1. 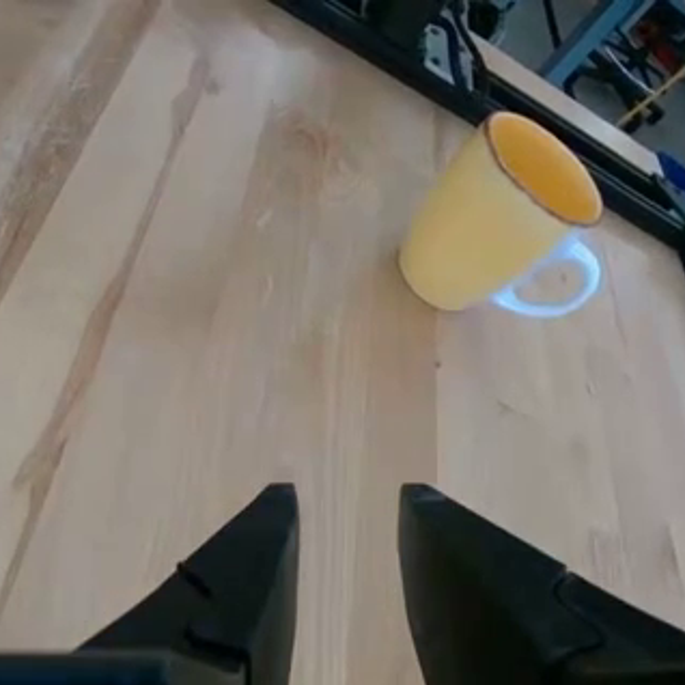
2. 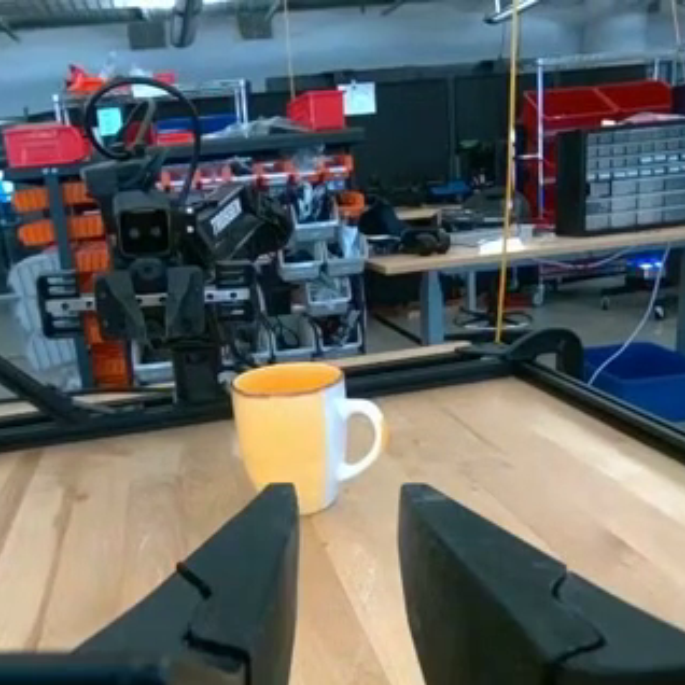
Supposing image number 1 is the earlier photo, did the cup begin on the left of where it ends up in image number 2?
no

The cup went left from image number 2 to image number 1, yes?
no

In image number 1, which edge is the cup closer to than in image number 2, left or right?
right

